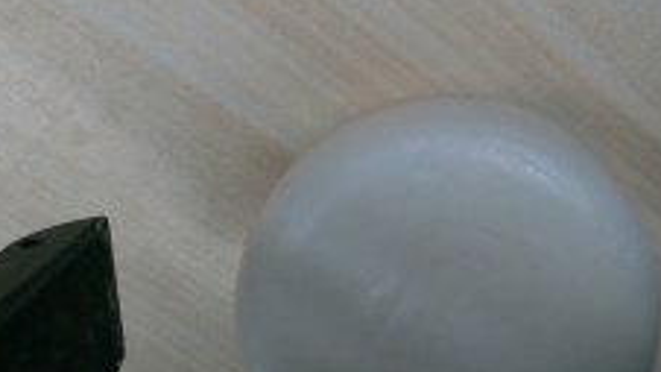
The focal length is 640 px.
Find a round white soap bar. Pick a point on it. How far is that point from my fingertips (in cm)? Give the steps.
Where the fingertips would meet: pixel (420, 247), depth ≈ 11.2 cm
Round white soap bar: pixel (451, 285), depth ≈ 9.0 cm
Forward = object depth - fingertip depth = 9.0 - 11.2 = -2.2 cm
Right of the fingertips ≈ 0.3 cm
Down from the fingertips ≈ 0.4 cm
Straight-line distance = sqrt(forward^2 + right^2 + down^2) = sqrt((-2.2)^2 + 0.3^2 + 0.4^2) = 2.3 cm
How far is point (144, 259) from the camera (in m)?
0.129
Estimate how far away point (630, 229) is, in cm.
9.3
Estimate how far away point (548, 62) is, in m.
0.117
